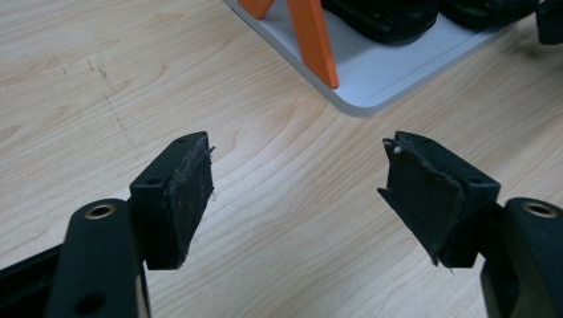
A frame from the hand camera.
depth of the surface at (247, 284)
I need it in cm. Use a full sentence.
The surface at (247, 284) has a depth from the camera of 16.2 cm.
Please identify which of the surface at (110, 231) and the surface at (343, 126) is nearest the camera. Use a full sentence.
Looking at the surface at (110, 231) and the surface at (343, 126), what sits nearer the lens is the surface at (110, 231).
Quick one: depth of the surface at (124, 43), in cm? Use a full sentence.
The distance from the camera to the surface at (124, 43) is 26.7 cm.
